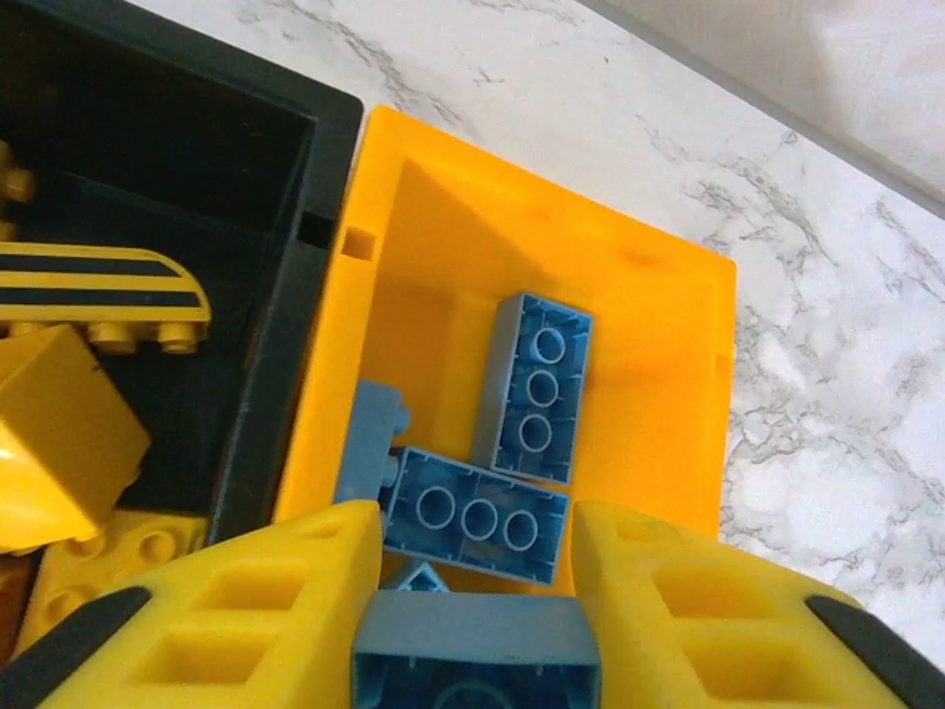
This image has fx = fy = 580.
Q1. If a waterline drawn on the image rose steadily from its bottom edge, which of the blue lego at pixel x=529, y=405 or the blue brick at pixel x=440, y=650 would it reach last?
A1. the blue lego

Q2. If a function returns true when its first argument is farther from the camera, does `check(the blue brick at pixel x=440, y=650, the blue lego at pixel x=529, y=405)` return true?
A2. no

